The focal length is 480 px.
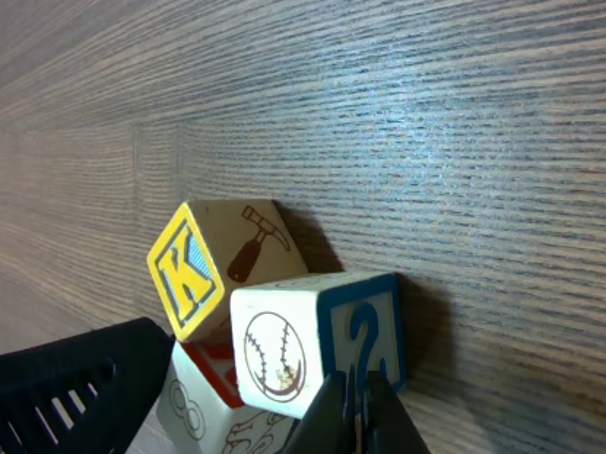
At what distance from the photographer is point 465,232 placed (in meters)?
0.104

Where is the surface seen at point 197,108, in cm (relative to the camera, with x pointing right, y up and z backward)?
(-3.8, 4.3, -17.7)

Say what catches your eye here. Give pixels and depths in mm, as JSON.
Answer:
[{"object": "baseball cube", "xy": [285, 352], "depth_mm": 105}]

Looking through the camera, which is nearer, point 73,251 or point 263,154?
point 263,154

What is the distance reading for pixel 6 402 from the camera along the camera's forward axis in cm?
13.4

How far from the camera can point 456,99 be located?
103 millimetres

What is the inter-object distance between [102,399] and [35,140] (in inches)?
8.71

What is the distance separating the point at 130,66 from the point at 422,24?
14.6 cm

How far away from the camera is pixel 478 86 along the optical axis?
0.326 feet

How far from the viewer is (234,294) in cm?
11.7

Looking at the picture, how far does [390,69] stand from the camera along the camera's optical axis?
11.5cm

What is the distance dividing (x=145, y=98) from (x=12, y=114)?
7.02 inches

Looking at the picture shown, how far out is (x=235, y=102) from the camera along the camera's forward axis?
0.526 feet

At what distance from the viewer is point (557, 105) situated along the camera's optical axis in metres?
0.088

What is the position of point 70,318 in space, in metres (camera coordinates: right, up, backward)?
(-0.128, -0.051, -0.279)

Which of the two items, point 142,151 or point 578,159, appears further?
point 142,151

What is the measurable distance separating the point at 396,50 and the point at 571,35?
0.136 ft

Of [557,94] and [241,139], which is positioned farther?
[241,139]
